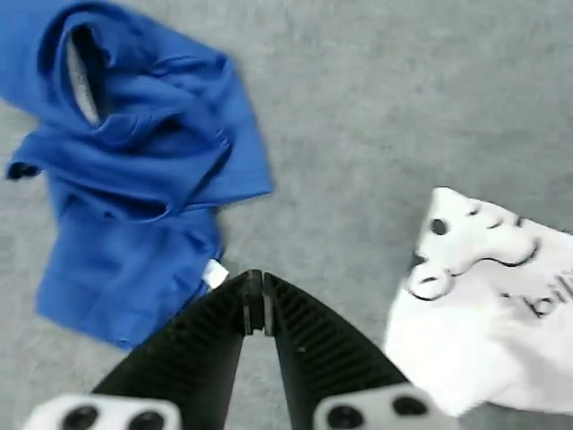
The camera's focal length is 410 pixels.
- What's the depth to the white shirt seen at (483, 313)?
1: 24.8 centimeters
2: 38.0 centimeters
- 1
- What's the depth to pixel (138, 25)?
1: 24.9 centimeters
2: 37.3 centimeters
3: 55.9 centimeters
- 1
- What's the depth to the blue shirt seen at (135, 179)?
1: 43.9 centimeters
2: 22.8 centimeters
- 2
